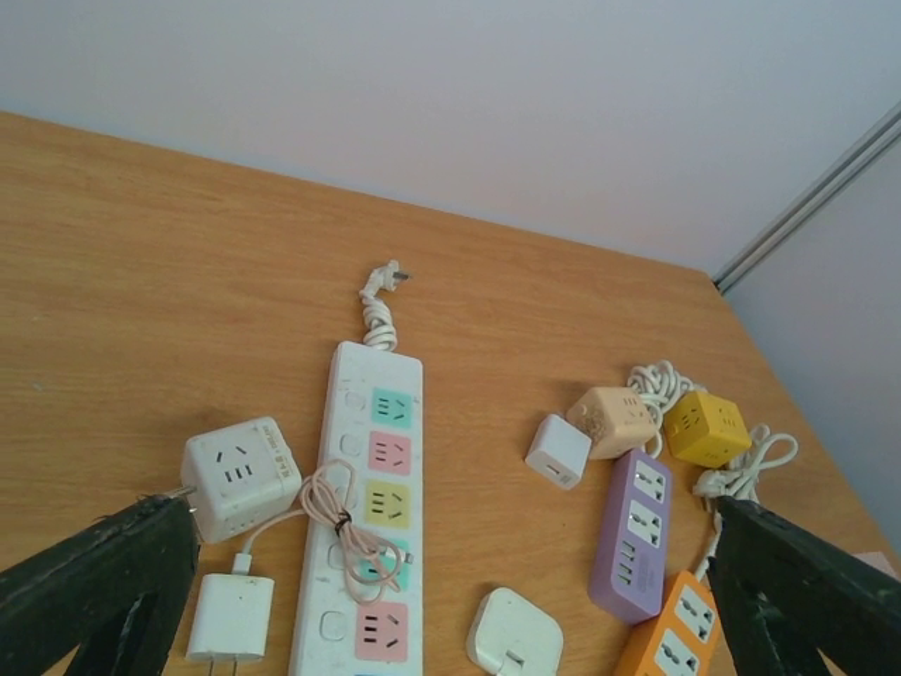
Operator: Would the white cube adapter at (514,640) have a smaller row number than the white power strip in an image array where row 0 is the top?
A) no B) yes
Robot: A
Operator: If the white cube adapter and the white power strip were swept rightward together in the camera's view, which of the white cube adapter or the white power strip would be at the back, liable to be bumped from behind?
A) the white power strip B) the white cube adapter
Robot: A
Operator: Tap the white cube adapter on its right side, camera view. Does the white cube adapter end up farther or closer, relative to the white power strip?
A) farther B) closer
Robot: B
